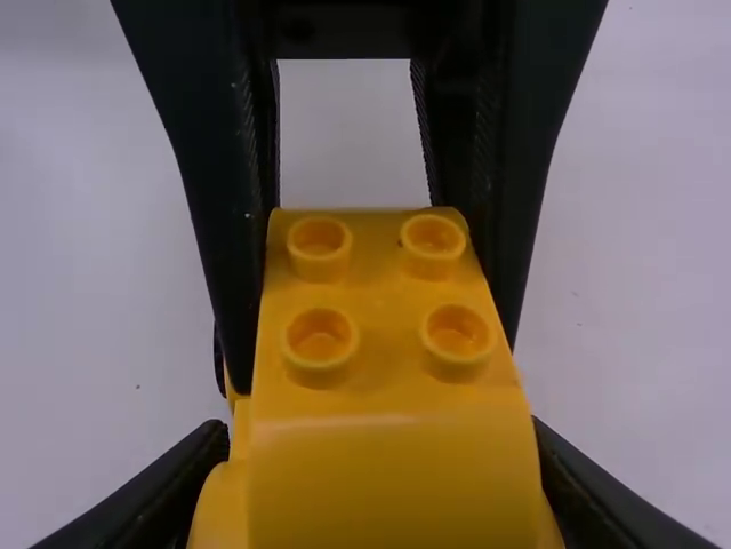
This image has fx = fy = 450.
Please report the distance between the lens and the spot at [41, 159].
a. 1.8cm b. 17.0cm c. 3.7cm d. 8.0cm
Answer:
b. 17.0cm
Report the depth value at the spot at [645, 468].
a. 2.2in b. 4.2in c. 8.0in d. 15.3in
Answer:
b. 4.2in
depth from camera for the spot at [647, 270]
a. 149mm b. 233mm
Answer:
a. 149mm
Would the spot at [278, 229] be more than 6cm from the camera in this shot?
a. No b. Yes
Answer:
b. Yes
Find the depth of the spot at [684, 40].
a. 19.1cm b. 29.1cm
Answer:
b. 29.1cm
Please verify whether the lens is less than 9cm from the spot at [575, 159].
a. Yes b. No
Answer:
b. No
